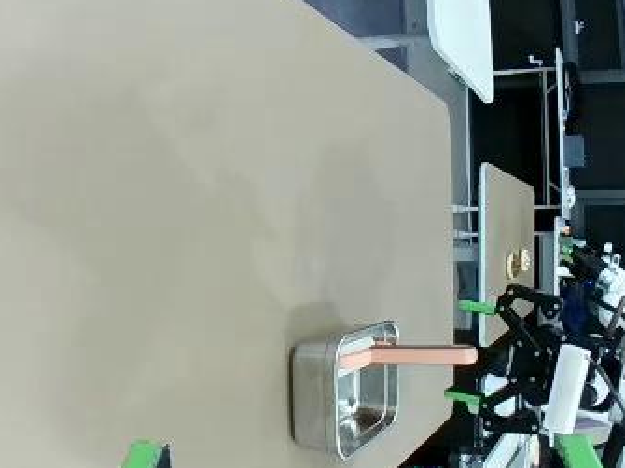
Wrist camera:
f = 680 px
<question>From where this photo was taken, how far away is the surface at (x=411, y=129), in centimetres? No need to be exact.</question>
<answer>102 cm.</answer>
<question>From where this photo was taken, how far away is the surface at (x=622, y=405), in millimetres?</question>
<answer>568 mm.</answer>
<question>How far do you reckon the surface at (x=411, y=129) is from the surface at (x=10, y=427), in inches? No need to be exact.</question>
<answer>approx 31 in</answer>
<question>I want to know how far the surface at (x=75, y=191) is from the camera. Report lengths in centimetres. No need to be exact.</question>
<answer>Looks like 41 cm.</answer>
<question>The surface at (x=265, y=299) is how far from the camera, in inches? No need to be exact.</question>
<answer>Approximately 24 in.</answer>
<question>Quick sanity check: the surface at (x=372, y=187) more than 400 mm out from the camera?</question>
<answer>Yes.</answer>
